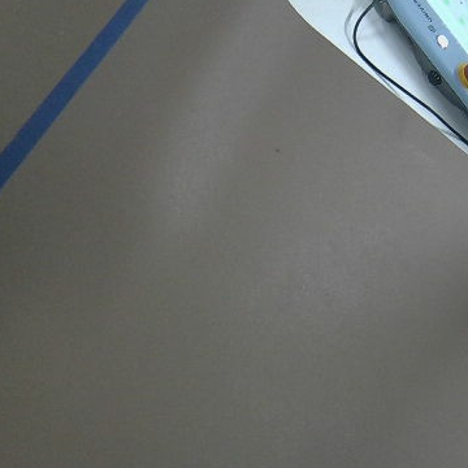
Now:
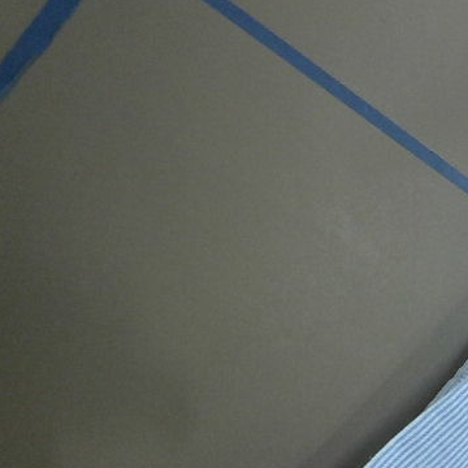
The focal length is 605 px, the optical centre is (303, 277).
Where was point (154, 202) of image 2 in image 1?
out of view
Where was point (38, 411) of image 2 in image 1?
out of view
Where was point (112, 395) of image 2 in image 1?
out of view
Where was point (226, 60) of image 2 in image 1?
out of view
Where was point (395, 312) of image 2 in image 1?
out of view
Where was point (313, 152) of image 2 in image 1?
out of view
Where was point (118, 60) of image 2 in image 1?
out of view
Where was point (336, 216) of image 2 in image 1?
out of view
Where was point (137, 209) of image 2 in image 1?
out of view
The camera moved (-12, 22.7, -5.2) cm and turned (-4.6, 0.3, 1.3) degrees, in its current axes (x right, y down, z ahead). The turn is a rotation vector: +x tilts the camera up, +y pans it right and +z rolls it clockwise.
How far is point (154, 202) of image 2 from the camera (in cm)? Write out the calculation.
Match in image 1: out of view, so can't triangulate
Depth by eye ≈ 23.9 cm
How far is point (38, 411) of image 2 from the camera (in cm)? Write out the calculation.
Match in image 1: out of view, so can't triangulate
Depth by eye ≈ 19.9 cm
